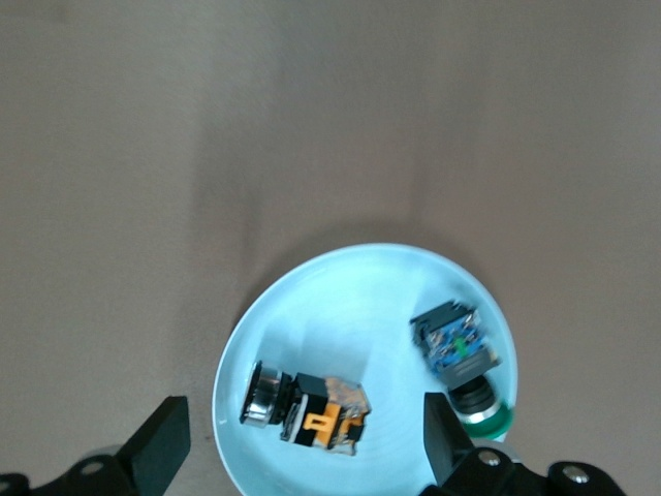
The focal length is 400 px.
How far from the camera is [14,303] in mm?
213

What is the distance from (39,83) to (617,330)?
387 millimetres

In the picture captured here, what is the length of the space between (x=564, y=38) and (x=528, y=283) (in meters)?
0.16

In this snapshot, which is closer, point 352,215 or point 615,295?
point 352,215

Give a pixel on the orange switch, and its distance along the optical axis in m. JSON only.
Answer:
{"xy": [310, 408], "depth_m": 0.209}

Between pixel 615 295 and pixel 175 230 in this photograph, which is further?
pixel 615 295

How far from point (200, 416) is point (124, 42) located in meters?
0.21

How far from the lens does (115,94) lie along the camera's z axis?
210mm

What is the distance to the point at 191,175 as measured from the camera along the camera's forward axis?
0.22m

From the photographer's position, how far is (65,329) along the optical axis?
8.61 inches

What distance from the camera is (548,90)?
0.25m

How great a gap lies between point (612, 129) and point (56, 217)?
1.124ft

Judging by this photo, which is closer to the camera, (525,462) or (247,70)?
(247,70)

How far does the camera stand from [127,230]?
21.8cm

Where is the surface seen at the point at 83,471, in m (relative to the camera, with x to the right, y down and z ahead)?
(-0.064, 0.056, 0.101)

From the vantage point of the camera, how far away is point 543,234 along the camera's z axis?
0.26 metres

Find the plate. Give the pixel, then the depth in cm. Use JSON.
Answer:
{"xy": [352, 301], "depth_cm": 24.1}

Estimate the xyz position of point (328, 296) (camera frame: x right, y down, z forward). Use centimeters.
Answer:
(-0.3, 2.6, 23.7)

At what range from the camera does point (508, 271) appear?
0.856ft
